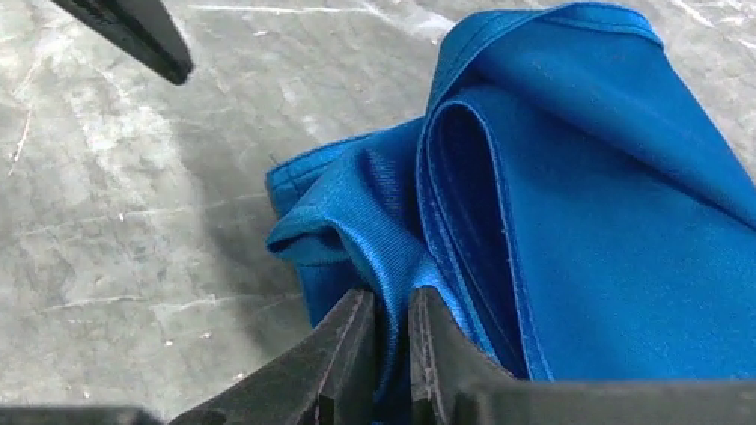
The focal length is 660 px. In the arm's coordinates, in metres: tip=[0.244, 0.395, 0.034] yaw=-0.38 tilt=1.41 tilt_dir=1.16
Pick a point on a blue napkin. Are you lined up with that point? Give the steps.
Blue napkin: pixel (560, 199)
Spot straight below the gripper: (384, 339)
Gap right in the picture ≈ 0.047 m
Gap up in the picture ≈ 0.037 m
Picture right, in the arm's axes = (cos(yaw), sin(yaw)) = (cos(-0.38), sin(-0.38)) = (0.929, -0.371)
Picture up, in the arm's axes = (-sin(yaw), cos(yaw)) = (0.371, 0.929)
Move = gap right × picture right + gap up × picture up = 0.047 × (0.929, -0.371) + 0.037 × (0.371, 0.929) = (0.057, 0.017) m
Target = tip + move = (0.244, 0.395) + (0.057, 0.017) = (0.301, 0.412) m
Distance to move = √(0.057² + 0.017²) = 0.059 m
Lined up (within 0.02 m)? 0.059 ≥ 0.02, so no
